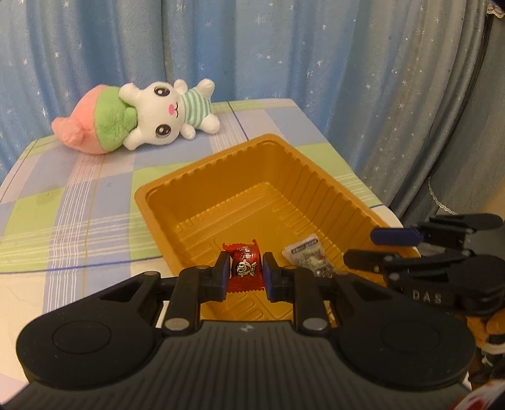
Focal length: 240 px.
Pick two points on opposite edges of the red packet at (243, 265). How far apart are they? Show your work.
Physical size ≈ 3.2 cm
Edge pixels: (241, 243), (246, 291)
Apparent size = √((246 − 241)² + (291 − 243)²) = 48 px
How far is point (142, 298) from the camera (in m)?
0.07
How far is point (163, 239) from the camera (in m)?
0.21
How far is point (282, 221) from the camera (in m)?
0.31
